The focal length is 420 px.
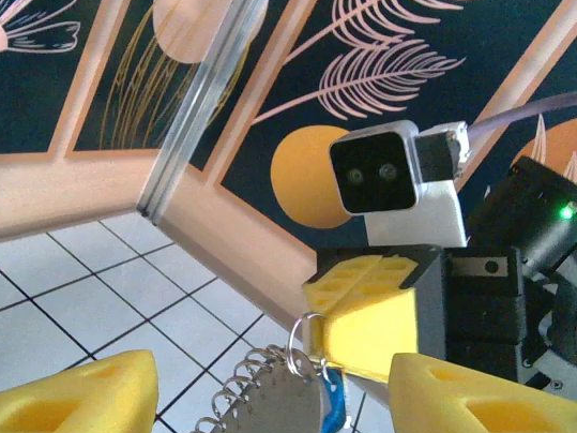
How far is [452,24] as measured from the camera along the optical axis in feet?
2.048

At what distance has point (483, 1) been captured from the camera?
607 millimetres

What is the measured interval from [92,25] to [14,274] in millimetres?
309

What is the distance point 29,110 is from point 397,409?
1.741 feet

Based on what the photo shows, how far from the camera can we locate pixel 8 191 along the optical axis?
515mm

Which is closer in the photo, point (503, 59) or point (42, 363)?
point (42, 363)

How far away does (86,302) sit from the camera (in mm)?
509

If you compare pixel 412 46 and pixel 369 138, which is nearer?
pixel 369 138

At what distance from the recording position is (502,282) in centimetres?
20.1

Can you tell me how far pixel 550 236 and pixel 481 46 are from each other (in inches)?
18.40

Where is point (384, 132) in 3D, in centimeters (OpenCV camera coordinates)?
(4.7, -4.1, 20.8)

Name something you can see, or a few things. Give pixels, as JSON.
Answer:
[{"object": "blue-headed key", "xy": [333, 411]}]

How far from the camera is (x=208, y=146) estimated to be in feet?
2.574

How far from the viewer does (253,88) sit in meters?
0.737

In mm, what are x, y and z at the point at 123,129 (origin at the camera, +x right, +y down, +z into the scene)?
(-256, -136, 645)

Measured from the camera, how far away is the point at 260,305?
0.761 meters

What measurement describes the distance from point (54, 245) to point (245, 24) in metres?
0.465
